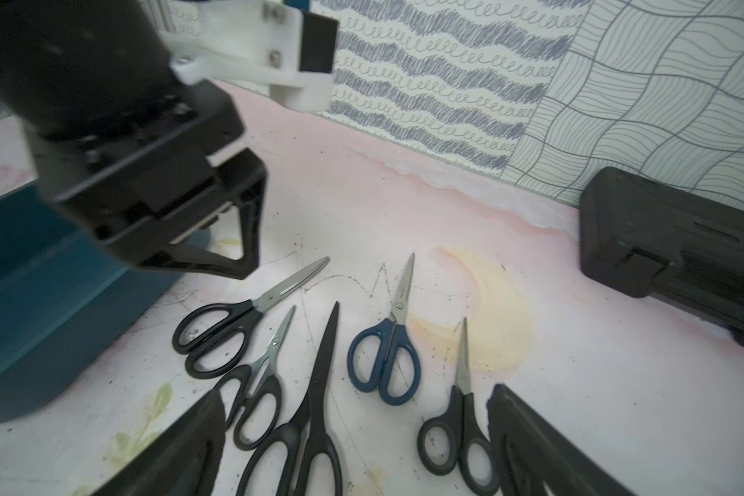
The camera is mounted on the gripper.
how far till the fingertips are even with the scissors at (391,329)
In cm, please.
About 14.9 cm.

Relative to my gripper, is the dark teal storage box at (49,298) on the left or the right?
Left.

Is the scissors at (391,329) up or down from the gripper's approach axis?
Down.

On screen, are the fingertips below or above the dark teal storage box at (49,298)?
Below.

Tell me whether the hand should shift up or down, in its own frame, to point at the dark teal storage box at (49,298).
Down.

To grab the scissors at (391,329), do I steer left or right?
Right.

